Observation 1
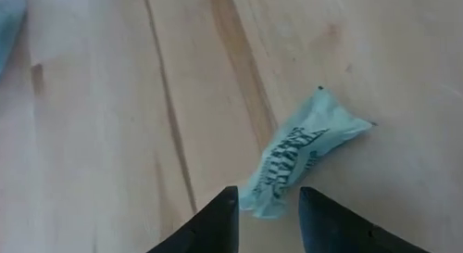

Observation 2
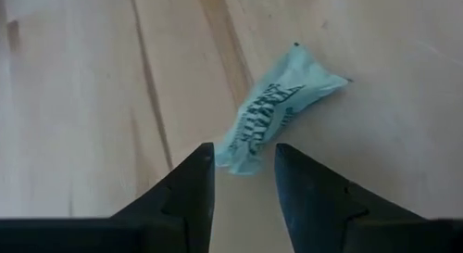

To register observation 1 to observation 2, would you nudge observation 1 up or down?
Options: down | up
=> up
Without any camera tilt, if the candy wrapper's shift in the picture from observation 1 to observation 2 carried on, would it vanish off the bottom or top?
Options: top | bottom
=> top
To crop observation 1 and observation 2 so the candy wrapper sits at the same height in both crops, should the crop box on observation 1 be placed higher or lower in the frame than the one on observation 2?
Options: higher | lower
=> lower
